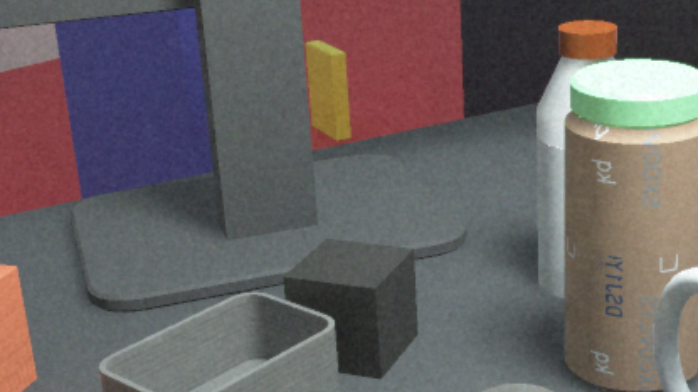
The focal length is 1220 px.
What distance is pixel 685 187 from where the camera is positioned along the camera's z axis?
508mm

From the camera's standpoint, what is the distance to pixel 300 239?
72.0cm

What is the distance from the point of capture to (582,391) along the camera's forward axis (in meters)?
0.56

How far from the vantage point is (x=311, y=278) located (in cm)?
57.8

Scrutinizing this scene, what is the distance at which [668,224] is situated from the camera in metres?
0.51
